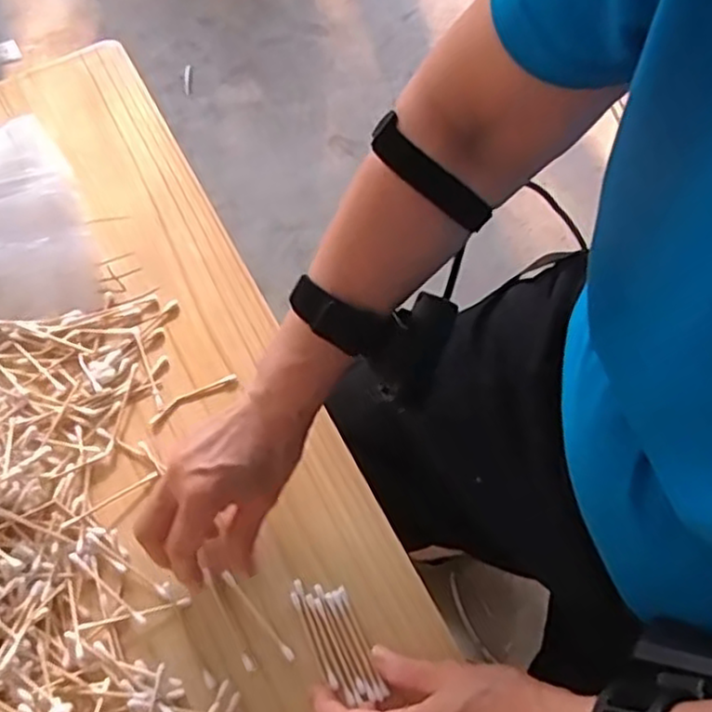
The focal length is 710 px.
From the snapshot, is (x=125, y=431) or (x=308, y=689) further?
(x=125, y=431)

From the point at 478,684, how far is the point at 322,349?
0.20m

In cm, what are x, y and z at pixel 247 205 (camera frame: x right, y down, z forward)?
(-18.2, -25.3, 119.6)

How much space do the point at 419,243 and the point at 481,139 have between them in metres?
0.07

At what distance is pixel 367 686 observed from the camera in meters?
0.44

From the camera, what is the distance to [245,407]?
0.43 meters

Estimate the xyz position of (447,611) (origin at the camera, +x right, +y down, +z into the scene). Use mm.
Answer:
(122, 340, 947)

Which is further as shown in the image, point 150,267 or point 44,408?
point 150,267

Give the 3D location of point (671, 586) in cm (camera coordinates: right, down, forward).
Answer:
(16.2, 11.8, 36.6)

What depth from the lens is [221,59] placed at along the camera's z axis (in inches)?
51.64

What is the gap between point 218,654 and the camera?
1.480 feet

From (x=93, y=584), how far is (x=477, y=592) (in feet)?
2.01

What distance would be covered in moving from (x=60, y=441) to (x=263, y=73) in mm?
980

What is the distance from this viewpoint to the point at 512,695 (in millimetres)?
376

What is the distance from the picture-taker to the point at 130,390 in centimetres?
52.7

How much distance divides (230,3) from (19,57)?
1.348ft

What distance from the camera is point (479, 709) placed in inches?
14.78

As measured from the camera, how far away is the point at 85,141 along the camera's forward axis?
0.62 meters

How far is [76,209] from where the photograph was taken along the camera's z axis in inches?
22.92

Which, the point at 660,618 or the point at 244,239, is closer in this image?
the point at 660,618

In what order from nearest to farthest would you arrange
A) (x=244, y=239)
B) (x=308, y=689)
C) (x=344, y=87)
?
1. (x=308, y=689)
2. (x=244, y=239)
3. (x=344, y=87)

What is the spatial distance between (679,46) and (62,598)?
1.503 ft

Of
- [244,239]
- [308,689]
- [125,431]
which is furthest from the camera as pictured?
[244,239]
